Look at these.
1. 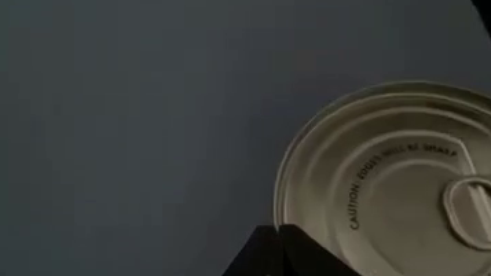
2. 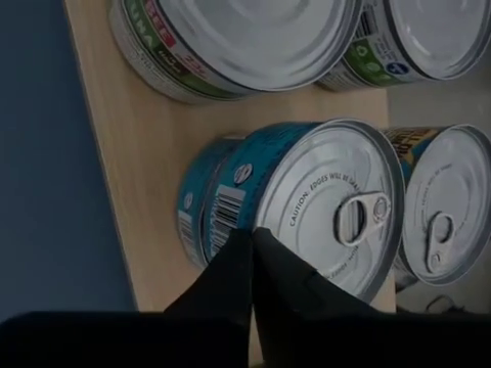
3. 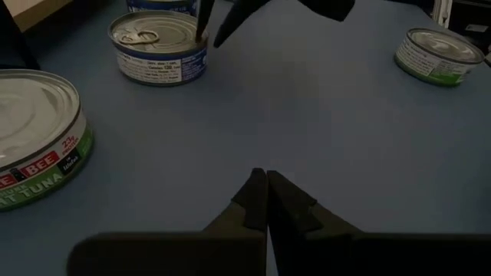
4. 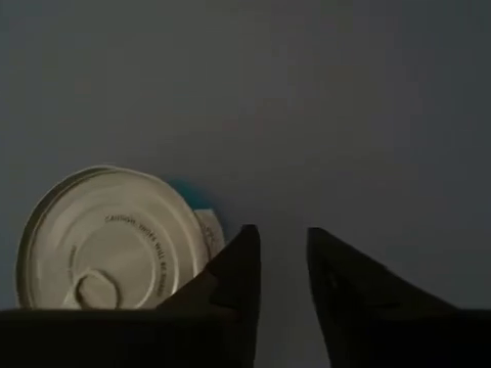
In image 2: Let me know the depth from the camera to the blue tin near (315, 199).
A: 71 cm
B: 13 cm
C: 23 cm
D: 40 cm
B
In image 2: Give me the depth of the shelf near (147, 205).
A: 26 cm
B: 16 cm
B
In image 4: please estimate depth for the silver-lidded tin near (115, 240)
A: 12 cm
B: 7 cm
A
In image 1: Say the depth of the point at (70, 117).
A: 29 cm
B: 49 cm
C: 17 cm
C
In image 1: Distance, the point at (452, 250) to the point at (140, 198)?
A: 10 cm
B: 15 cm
A
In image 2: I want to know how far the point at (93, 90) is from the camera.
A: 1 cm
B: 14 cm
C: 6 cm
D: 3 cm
B
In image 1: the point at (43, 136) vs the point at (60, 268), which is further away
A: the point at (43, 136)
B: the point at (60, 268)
A
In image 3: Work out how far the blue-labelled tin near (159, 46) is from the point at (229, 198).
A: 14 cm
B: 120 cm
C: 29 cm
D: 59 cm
A
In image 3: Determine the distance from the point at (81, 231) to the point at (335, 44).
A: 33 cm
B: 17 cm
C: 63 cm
A
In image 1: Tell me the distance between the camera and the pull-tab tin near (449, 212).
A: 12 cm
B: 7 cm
A
